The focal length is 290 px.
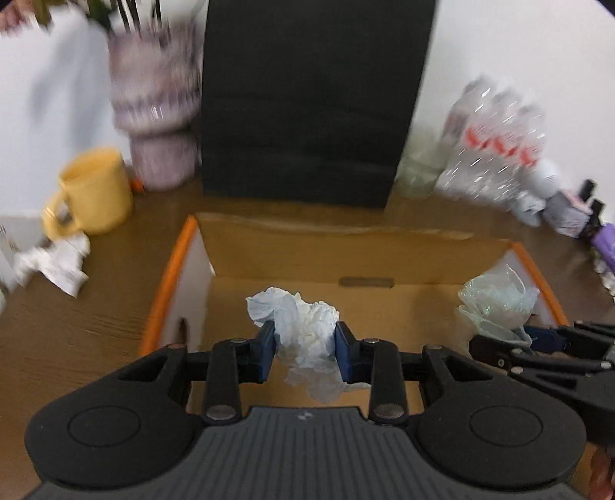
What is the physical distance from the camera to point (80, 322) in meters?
0.211

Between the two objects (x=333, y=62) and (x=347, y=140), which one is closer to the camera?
(x=333, y=62)

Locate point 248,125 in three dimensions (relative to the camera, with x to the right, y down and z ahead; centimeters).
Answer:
(-6.8, -15.8, 31.3)

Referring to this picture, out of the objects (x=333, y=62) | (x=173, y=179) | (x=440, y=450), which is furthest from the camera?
(x=173, y=179)

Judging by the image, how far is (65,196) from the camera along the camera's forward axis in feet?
0.814

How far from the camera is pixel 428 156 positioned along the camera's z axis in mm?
418

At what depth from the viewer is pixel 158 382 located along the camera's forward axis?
0.221 ft

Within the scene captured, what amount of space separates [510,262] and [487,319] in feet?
0.449

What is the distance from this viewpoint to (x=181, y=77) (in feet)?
0.928

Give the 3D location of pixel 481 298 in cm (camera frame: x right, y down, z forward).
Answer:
(12.9, 3.0, 18.2)

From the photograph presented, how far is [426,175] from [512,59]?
0.929 ft

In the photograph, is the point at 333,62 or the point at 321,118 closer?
the point at 333,62

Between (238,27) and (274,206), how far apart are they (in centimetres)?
23.3

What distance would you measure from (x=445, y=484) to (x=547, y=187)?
59.1cm

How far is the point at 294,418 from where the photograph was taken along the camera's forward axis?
58mm

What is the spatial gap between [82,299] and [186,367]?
23.7cm

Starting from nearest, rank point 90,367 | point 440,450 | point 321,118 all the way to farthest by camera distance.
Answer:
1. point 440,450
2. point 90,367
3. point 321,118

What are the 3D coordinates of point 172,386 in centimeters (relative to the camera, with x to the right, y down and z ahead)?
(-3.8, 3.6, 6.9)

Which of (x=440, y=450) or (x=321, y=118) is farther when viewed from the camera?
(x=321, y=118)

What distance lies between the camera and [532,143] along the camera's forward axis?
35.7 cm

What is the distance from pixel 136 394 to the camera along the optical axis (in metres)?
0.059

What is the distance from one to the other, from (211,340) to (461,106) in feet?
1.553

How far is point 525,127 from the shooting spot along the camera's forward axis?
1.159ft
